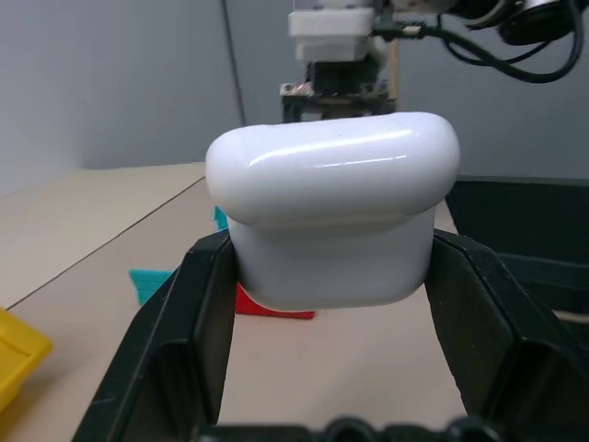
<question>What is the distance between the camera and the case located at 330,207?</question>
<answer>7 cm.</answer>
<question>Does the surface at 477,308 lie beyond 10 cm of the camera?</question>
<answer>No.</answer>
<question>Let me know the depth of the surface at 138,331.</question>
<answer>6 cm.</answer>
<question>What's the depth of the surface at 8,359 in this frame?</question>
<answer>20 cm.</answer>
